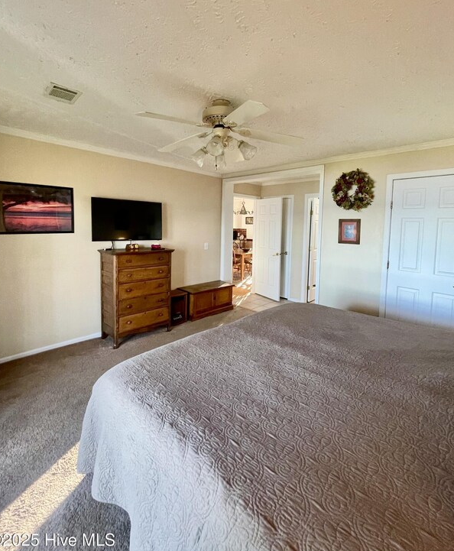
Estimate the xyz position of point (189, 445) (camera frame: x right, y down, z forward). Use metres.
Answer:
(-0.13, 0.58, 0.99)

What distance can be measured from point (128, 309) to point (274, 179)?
3125 millimetres

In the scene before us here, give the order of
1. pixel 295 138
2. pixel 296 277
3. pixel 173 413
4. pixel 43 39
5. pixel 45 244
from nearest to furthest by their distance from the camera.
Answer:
pixel 173 413, pixel 43 39, pixel 295 138, pixel 45 244, pixel 296 277

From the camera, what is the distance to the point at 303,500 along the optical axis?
78 centimetres

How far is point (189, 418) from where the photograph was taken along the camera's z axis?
112 centimetres

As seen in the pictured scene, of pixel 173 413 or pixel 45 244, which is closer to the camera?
pixel 173 413

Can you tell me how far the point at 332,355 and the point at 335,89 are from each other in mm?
1748

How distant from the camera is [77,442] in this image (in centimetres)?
198

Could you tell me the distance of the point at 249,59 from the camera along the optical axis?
1.56 meters

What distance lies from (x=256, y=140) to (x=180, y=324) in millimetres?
2757

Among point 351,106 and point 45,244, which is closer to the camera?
point 351,106

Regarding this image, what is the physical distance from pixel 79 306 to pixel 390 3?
3.82 m

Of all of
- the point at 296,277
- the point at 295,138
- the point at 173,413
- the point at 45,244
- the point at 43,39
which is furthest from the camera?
the point at 296,277

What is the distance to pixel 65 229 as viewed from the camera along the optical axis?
3.33 meters

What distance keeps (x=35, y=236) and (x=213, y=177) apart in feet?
9.55

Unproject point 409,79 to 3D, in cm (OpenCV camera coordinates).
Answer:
(114, -123, 173)

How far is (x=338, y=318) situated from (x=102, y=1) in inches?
94.7

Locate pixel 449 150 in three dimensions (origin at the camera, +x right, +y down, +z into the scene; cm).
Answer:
(227, -127, 281)

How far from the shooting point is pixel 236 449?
97 cm

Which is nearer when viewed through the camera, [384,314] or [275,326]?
[275,326]

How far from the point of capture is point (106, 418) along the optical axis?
133cm

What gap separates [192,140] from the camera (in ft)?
6.97

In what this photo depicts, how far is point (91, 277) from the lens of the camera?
11.9ft
